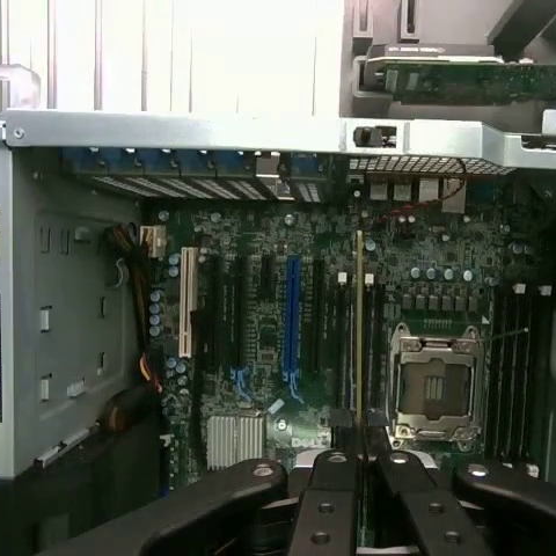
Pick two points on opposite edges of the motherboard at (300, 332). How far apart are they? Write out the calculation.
True span ≈ 30.6 cm
Endpoints: (152, 345), (532, 313)
Apparent span = √((532 - 152)² + (345 - 313)²) = 381 px
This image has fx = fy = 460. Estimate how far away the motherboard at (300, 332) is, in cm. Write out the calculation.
Distance = focal length × true span / apparent span = 460 × 30.6 / 381 = 36.9 cm
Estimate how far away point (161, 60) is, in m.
0.38
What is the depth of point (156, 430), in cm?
34.5
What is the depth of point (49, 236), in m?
0.25
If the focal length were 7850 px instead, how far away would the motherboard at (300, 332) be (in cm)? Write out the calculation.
Distance = focal length × true span / apparent span = 7850 × 30.6 / 381 = 630.5 cm
